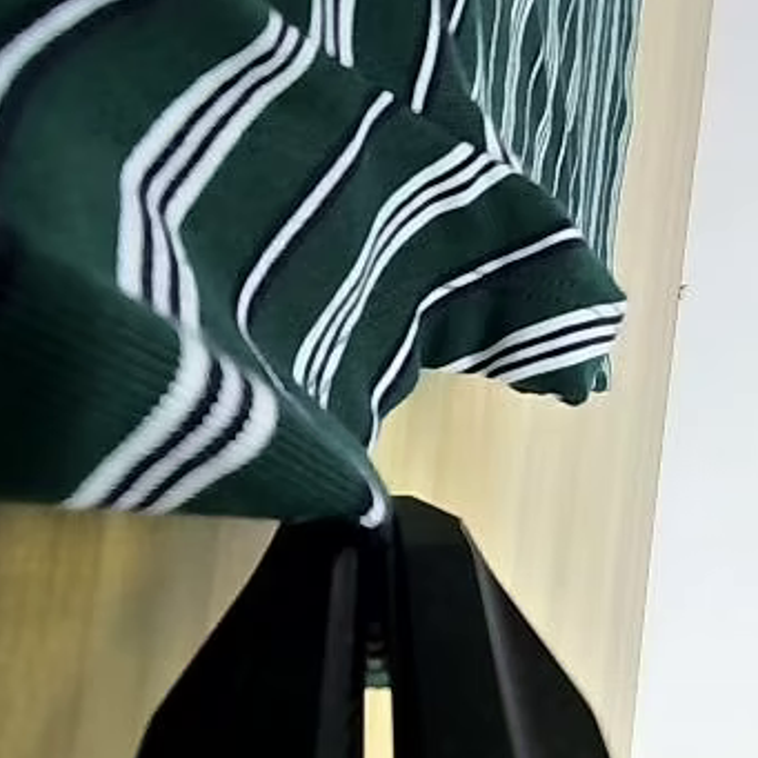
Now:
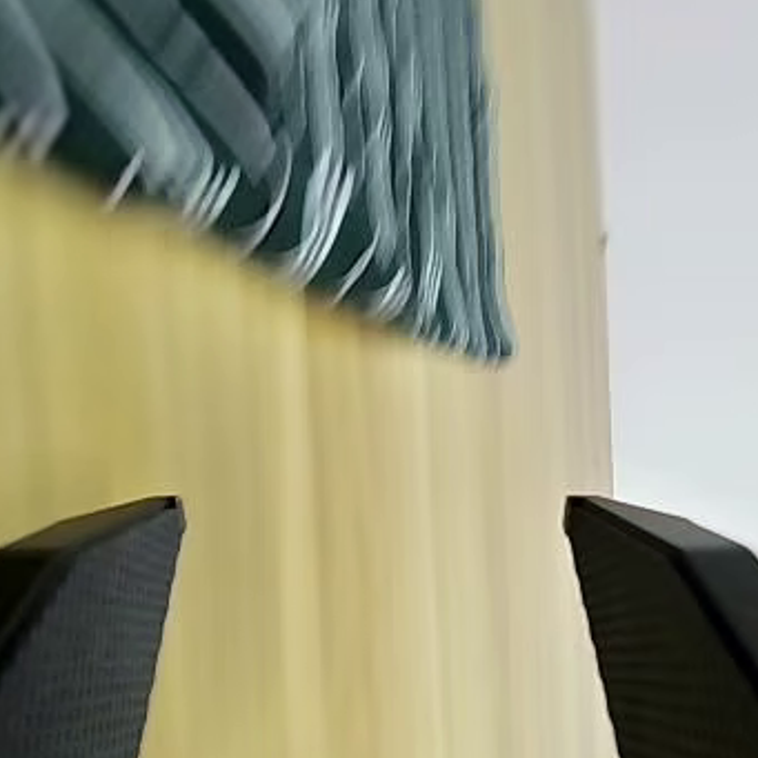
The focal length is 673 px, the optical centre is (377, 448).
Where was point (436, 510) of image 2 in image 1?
[515, 555]
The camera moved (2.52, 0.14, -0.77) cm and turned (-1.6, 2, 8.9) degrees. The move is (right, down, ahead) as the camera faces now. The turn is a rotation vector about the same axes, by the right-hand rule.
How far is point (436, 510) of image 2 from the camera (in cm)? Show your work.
Same point in image 1: (515, 555)
Lens distortion: small
Without the rotation = (515, 555) rotated by (1.6, -2, -8.9) degrees = (504, 515)
Shift in x = 504 − 436 = 68 px
Pixels from centre = 504 − 377 = 127 px
Depth = (focal length × move right − pixels from centre × move ahead) ÷ shift = (673 × 2.52 − 127 × (-0.77)) ÷ 68 = (1695.96 − (-97.79)) ÷ 68 = 1793.75 ÷ 68 = 26.4 cm
